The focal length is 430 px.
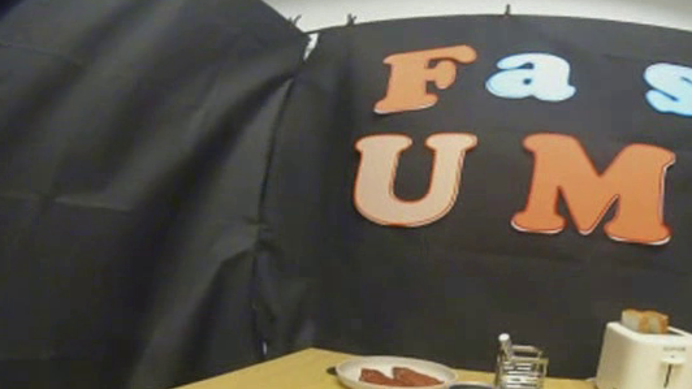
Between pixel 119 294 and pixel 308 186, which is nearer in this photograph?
pixel 119 294

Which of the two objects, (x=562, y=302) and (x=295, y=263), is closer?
(x=562, y=302)

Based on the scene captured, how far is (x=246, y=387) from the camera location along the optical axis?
635mm

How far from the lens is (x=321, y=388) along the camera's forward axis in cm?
66.1

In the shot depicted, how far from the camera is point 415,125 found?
44.96 inches

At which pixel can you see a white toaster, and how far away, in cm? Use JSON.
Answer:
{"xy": [649, 370], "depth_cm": 46.0}

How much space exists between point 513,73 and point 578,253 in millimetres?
583

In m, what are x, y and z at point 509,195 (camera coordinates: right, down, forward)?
(0.384, -0.004, 0.966)

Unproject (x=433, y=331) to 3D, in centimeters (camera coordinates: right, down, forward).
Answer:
(20.6, 37.8, 96.6)

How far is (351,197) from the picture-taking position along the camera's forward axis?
1177 millimetres

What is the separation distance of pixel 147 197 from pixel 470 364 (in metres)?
0.91

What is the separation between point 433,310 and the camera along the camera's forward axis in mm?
979

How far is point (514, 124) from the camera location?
101.4 cm

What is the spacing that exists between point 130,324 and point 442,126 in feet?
3.14

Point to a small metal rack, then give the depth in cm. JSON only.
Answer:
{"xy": [523, 372], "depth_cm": 61.4}

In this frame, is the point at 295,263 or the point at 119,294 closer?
the point at 119,294

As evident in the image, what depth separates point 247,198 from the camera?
1.22 meters

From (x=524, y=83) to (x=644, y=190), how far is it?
1.471 ft

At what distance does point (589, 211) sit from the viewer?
34.01 inches

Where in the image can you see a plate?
[393, 377]
